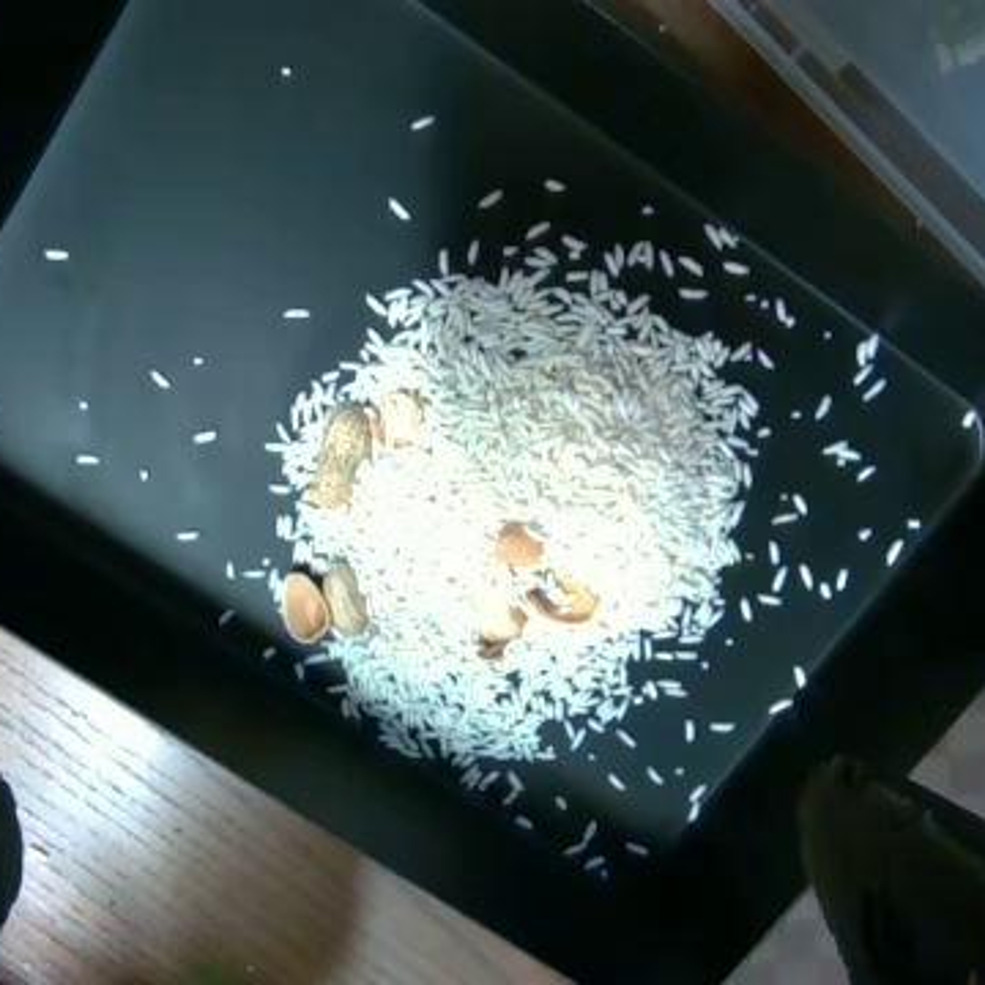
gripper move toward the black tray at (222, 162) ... Left: 4.5 cm; up: 4.9 cm; forward: 16.8 cm
